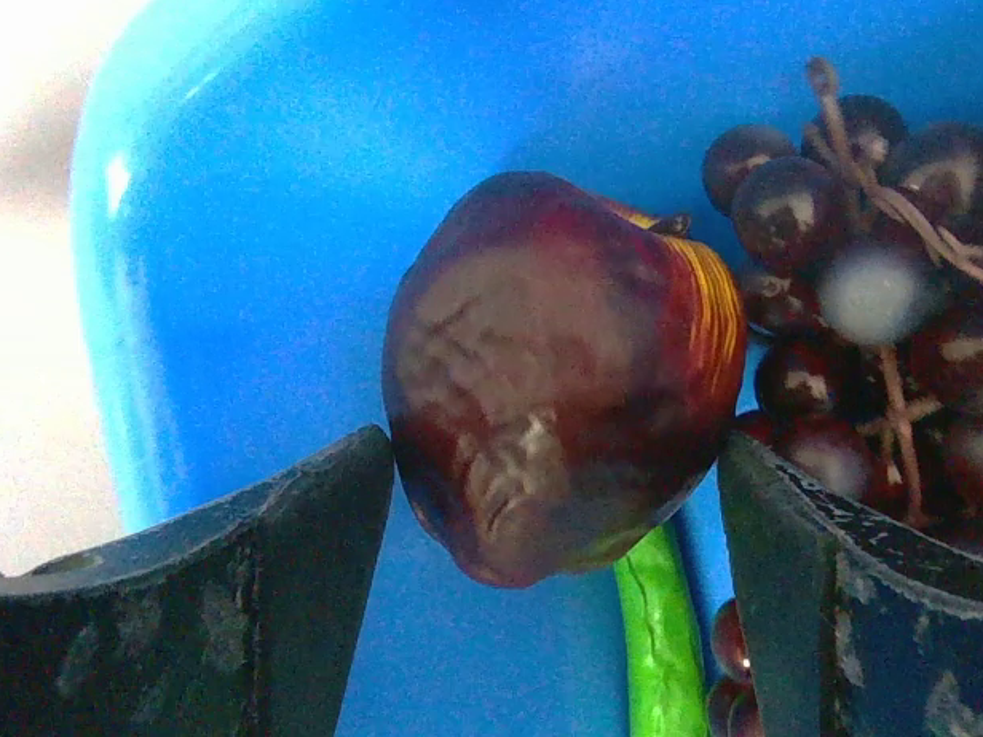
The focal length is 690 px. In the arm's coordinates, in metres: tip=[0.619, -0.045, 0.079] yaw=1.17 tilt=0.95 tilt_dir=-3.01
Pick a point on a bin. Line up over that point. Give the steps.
Bin: pixel (313, 98)
Spot straight below the gripper: (554, 439)
Error right in the image ≈ -0.024 m
Error up in the image ≈ 0.067 m
Image right, in the arm's axes = (cos(yaw), sin(yaw)) = (cos(1.17), sin(1.17)) = (0.390, 0.921)
Image up, in the arm's axes = (-sin(yaw), cos(yaw)) = (-0.921, 0.390)
Move = error right × image right + error up × image up = -0.024 × (0.390, 0.921) + 0.067 × (-0.921, 0.390) = (-0.071, 0.004) m
Goal = tip + move = (0.619, -0.045) + (-0.071, 0.004) = (0.548, -0.041) m
Length of the move = √((-0.071)² + 0.004²) = 0.071 m
Lined up to begin with (within 0.02 m)? 0.071 ≥ 0.02, so no
